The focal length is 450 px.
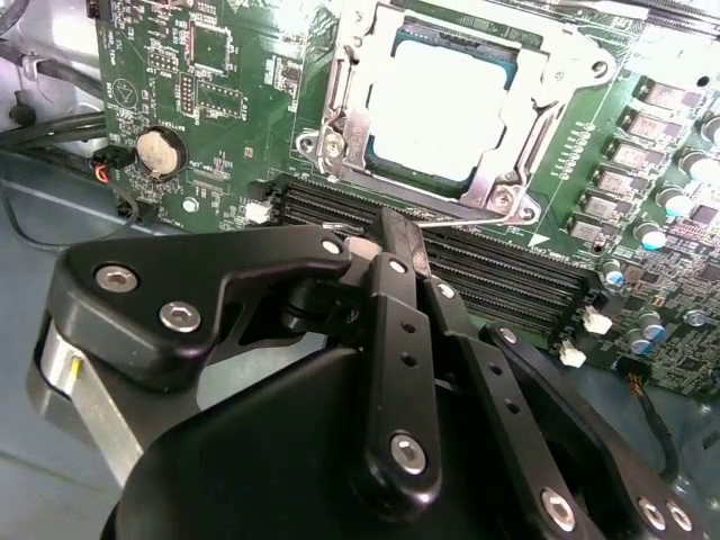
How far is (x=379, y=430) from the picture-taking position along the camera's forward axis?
6.6cm

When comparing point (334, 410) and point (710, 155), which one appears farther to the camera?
point (710, 155)

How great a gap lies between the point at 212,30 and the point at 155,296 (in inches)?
5.45

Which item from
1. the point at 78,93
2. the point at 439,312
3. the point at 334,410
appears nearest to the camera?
the point at 334,410

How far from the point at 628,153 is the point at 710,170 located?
0.086 ft

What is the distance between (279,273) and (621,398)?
0.179 meters

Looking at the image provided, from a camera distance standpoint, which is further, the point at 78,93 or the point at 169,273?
the point at 78,93

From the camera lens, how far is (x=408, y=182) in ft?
0.590

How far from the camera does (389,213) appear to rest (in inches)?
6.20

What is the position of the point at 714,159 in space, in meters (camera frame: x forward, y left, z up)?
(0.150, -0.121, 0.036)

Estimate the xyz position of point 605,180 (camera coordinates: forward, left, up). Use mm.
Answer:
(160, -89, 31)

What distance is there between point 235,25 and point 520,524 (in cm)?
18.1

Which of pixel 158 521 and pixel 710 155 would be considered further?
pixel 710 155

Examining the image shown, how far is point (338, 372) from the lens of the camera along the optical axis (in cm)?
8.4

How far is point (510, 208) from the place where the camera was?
0.580 feet

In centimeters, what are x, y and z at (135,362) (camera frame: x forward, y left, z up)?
(6.9, 3.5, -1.5)

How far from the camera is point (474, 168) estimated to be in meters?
0.170

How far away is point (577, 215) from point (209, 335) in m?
0.153

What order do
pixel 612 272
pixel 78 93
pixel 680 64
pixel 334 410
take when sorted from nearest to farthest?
pixel 334 410, pixel 680 64, pixel 612 272, pixel 78 93

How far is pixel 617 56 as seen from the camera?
14.5cm

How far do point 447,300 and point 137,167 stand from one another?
0.552 feet

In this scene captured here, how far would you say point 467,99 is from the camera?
6.15 inches

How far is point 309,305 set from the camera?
4.40 inches
